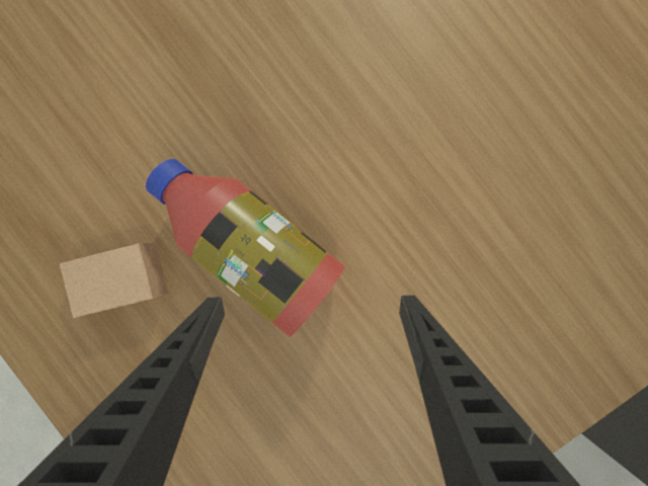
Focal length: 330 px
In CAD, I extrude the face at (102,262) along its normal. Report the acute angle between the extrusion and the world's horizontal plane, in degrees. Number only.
90

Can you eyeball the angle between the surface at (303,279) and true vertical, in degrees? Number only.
72

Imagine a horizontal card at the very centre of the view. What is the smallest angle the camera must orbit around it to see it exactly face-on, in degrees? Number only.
2

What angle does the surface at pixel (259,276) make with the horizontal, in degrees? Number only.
10

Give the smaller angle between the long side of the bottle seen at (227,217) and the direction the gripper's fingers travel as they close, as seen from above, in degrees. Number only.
39

